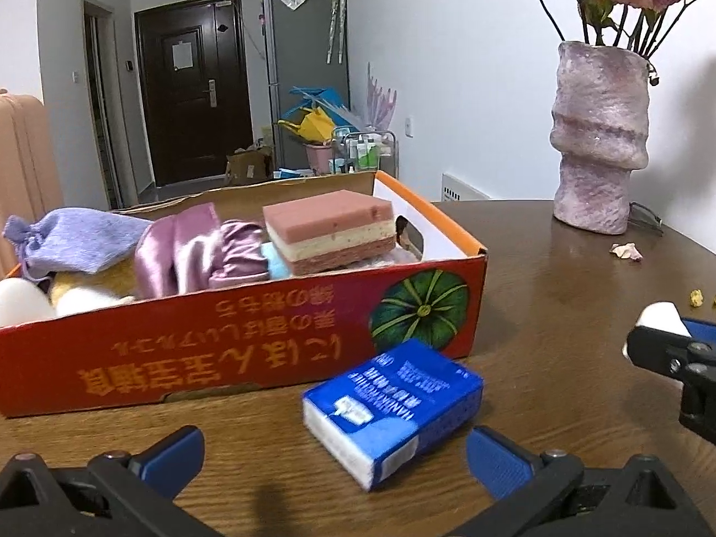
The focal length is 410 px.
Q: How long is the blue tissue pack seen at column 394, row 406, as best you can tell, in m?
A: That's around 0.078 metres.
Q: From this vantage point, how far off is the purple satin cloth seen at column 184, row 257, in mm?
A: Roughly 207 millimetres.
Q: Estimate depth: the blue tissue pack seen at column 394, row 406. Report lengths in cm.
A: It's 18.3 centimetres away.
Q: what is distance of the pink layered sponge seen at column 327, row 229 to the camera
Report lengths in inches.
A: 9.5 inches, roughly.
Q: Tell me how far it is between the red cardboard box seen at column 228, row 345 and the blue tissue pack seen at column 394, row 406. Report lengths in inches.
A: My estimate is 3.6 inches.
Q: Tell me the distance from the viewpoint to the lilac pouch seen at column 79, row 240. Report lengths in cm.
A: Maybe 23.9 centimetres.
